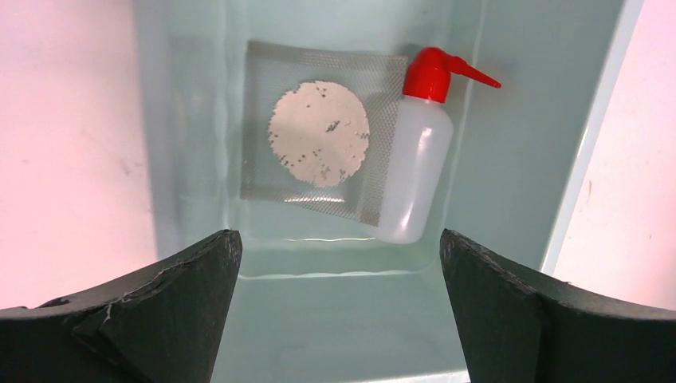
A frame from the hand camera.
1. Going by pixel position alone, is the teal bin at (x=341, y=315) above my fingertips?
nope
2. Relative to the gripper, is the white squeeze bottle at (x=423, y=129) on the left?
nope
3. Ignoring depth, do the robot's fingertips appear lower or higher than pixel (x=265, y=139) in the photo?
lower
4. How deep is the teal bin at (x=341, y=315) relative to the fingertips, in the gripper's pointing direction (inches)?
0.5 in
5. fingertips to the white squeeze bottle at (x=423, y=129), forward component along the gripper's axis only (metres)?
0.123 m
